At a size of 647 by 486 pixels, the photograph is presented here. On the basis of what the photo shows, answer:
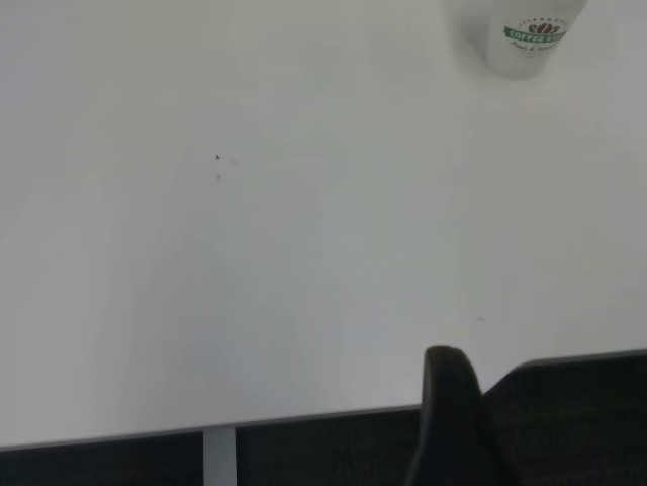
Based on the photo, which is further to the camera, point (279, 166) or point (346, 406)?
point (279, 166)

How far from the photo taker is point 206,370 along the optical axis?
475 millimetres

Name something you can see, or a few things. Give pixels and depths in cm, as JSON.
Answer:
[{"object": "cup", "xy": [528, 37], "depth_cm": 55.2}]

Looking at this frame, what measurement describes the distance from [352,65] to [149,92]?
197 millimetres

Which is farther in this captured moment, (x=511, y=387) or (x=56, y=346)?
(x=511, y=387)

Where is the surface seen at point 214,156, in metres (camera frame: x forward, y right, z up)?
(0.560, -0.104, 0.085)

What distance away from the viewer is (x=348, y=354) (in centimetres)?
48.4

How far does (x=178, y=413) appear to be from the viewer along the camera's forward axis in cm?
46.0

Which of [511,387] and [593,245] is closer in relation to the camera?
[593,245]

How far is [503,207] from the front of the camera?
1.793ft

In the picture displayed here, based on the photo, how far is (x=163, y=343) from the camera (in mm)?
483

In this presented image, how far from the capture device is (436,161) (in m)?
0.565

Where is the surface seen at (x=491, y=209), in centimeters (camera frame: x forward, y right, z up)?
(54.5, 14.2, 3.6)

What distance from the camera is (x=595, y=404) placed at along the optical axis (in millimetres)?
1470

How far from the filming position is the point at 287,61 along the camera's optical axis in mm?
610

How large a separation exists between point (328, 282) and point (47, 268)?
228mm

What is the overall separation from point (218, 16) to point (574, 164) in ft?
1.236

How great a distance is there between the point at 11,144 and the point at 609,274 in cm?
53.1
